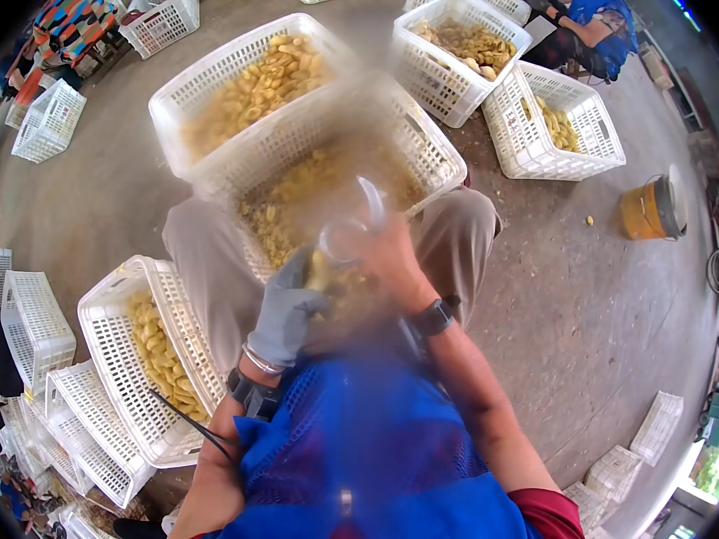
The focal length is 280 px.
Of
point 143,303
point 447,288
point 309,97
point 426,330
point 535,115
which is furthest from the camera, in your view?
point 143,303

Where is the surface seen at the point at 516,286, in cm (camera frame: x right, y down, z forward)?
(53.7, 5.5, 84.0)

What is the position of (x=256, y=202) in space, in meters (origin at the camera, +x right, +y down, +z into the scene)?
(-0.308, -0.204, 0.773)

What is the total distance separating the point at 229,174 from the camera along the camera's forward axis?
1.950ft

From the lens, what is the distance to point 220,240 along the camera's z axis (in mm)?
363

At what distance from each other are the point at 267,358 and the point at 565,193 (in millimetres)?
1251

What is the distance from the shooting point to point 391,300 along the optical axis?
0.324 m

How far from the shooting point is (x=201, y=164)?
1.664ft

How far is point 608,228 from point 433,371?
4.549ft

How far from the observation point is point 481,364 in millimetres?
321

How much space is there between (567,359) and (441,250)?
1001mm

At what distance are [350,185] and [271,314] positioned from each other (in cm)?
60.3

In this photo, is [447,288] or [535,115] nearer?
[447,288]

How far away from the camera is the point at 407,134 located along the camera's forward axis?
0.645m

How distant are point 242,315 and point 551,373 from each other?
1.123m

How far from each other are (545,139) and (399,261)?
680 millimetres

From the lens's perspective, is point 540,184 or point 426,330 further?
point 540,184

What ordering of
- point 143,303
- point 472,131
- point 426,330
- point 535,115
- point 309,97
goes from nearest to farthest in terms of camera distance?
point 426,330 → point 309,97 → point 535,115 → point 143,303 → point 472,131

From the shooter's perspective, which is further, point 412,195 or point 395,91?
point 412,195

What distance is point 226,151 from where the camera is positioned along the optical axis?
1.687 ft

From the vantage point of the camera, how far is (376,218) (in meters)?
0.303

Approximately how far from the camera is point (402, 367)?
12.61 inches

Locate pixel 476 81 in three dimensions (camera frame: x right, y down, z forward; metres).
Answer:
(0.324, -0.528, 0.590)
